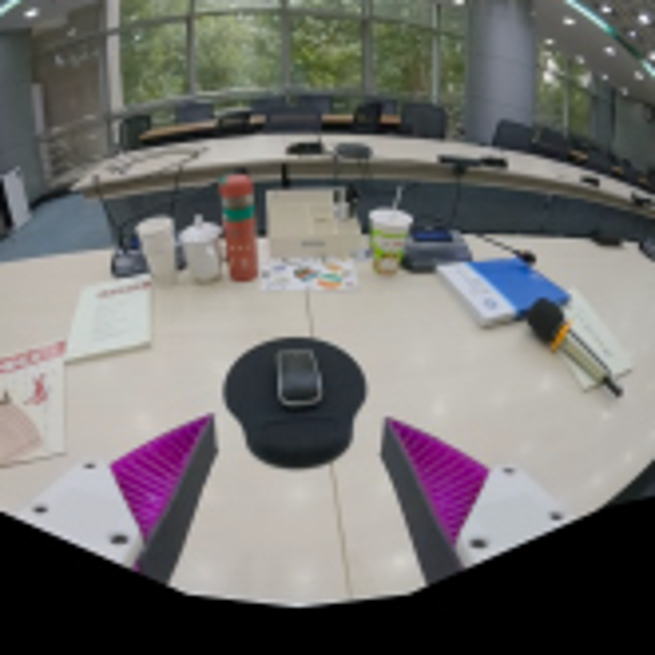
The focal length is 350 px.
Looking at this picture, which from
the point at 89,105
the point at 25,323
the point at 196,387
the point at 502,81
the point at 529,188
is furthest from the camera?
the point at 89,105

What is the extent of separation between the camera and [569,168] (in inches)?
93.84

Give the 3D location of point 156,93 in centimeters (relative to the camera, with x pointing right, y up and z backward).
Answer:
(-248.9, 343.5, -381.0)

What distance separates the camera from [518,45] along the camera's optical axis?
2.52 metres

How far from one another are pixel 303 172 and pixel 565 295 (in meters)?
1.46

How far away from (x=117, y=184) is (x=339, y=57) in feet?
14.06

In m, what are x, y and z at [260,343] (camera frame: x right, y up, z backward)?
(-0.115, -0.028, -0.588)

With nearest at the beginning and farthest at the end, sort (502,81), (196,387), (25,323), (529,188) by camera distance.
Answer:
(196,387), (25,323), (529,188), (502,81)

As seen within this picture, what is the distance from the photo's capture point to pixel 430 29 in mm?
3802

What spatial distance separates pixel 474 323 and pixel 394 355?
19.9cm

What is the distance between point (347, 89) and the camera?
439.1 centimetres

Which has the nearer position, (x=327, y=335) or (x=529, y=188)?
(x=327, y=335)

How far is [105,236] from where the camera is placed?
8.278 feet

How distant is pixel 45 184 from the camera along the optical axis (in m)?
3.62

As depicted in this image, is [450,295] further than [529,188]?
No

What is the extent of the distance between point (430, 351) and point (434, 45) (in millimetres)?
5891

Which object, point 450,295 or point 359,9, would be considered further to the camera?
point 359,9

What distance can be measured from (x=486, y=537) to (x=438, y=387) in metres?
0.47

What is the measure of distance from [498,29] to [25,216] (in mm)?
6312

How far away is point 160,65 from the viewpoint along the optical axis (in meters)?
3.53

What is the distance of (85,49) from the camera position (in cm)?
276.4

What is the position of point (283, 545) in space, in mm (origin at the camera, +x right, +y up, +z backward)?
(-42, -246, -329)

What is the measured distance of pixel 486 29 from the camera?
101.01 inches
